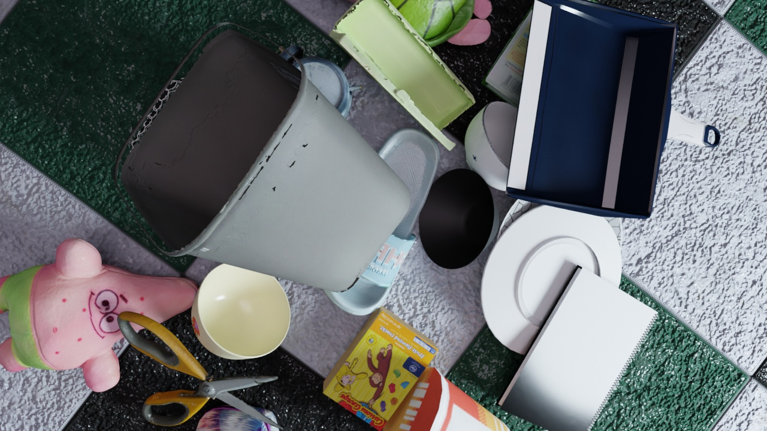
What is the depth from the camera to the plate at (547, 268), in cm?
70.2
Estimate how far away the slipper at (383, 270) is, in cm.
67.9
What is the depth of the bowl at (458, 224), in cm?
68.6
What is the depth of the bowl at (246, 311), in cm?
66.4
